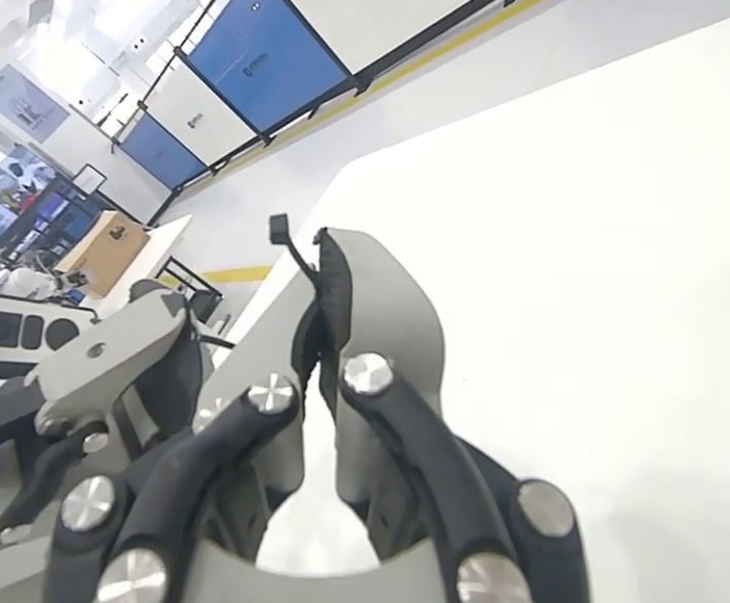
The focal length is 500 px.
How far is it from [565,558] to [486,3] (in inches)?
108.22

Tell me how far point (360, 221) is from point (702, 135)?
1.059 ft

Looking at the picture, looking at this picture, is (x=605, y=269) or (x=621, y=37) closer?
(x=605, y=269)

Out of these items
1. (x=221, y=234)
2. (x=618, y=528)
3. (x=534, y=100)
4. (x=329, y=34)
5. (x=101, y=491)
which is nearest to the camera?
(x=101, y=491)

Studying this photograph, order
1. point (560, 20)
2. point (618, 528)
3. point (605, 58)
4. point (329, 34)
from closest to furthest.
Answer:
point (618, 528), point (605, 58), point (560, 20), point (329, 34)

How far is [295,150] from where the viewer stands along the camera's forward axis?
125.11 inches

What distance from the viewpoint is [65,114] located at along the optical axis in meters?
3.983

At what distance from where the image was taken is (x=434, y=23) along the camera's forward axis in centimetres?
244.7

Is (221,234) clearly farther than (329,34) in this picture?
Yes

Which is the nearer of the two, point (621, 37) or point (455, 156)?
point (455, 156)

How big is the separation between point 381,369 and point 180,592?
4.7 cm

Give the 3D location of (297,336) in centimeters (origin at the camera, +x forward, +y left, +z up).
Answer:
(10.6, 1.5, -0.7)

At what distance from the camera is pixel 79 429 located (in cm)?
13.7

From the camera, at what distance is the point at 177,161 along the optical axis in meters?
4.398

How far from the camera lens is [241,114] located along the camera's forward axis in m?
3.600

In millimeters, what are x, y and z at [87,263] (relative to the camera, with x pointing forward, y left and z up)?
(1512, 932, 136)

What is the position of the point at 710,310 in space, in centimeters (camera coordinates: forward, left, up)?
(23.9, -16.6, -0.2)

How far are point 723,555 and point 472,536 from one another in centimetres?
17.8

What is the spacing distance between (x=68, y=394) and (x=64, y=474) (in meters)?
0.025

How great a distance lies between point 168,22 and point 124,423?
593.9 centimetres

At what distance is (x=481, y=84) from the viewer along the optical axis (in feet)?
6.534

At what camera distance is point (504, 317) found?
12.60 inches

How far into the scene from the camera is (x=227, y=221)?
128.09 inches
